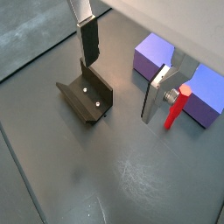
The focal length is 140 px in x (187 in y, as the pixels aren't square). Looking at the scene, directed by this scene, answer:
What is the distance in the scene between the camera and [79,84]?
14.96 inches

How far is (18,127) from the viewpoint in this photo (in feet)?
1.081

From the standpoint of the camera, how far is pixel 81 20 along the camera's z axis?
136mm

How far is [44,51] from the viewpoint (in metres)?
0.442

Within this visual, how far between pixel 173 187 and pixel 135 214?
86 mm

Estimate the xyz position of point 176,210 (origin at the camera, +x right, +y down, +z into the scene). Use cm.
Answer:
(12.6, 14.0, 25.5)

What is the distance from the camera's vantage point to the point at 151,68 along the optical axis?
0.359 metres

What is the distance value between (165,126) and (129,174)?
12.3 centimetres

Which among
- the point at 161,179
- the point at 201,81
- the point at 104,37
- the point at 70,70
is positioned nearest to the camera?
the point at 161,179

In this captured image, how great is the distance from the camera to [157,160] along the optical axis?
0.295 metres

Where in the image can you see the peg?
[174,107]

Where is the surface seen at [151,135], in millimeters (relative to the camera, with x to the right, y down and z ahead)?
(99, 41, 321)

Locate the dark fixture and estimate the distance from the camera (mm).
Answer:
[86, 96], 362 mm

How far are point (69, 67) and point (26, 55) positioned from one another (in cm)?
13.6

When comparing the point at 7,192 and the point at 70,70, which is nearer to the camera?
the point at 7,192

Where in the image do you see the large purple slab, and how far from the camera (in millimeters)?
(203, 96), 300 millimeters

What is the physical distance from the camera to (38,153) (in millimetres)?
302

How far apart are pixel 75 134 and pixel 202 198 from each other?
0.281 m

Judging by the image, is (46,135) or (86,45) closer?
(86,45)

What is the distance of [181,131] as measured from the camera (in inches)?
12.76
